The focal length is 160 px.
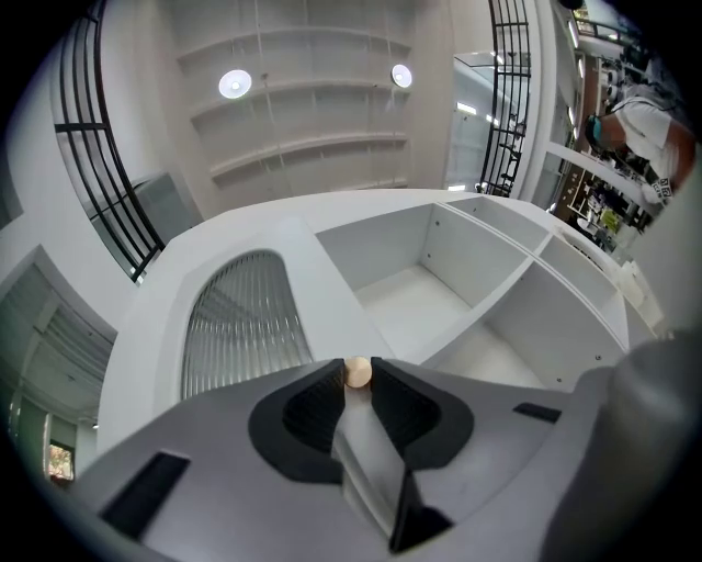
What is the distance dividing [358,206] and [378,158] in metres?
4.186

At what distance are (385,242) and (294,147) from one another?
4229 mm

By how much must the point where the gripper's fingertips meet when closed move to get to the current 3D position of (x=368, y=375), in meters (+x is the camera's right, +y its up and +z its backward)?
(0.001, -0.020, -0.004)

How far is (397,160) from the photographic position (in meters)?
4.254

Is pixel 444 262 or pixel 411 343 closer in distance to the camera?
pixel 411 343

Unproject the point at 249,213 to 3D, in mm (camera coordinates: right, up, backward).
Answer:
(-951, 586, -1287)

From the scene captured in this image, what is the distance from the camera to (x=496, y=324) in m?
0.393

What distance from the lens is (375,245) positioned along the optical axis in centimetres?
46.3

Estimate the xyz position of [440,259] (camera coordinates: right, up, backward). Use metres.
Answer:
(0.290, 0.066, -0.531)

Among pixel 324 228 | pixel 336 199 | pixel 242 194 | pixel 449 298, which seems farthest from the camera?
pixel 242 194

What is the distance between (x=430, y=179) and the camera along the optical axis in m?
4.283

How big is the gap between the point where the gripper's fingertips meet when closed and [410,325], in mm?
377

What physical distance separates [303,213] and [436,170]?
4.737m

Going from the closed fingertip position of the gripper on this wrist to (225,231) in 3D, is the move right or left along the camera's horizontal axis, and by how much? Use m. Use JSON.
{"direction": "left", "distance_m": 1.025}

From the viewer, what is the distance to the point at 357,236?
16.41 inches

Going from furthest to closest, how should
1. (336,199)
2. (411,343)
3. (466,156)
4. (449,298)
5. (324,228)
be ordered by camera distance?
(466,156) > (336,199) > (449,298) > (411,343) > (324,228)

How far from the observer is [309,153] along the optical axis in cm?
334.3

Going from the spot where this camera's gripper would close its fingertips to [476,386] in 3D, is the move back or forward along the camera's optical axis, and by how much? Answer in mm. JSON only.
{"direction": "back", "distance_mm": 55}

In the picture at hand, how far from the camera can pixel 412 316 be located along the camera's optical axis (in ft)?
1.530

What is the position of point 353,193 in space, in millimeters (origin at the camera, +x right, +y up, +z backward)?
(-16, 735, -1342)

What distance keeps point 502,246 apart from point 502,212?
31.2 cm

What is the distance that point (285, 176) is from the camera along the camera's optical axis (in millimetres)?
3484

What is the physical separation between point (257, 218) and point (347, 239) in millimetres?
1107

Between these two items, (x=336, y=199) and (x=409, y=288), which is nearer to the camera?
(x=409, y=288)

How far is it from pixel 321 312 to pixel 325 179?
4655 millimetres

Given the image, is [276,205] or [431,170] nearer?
[276,205]

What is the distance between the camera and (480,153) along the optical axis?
12.977 feet
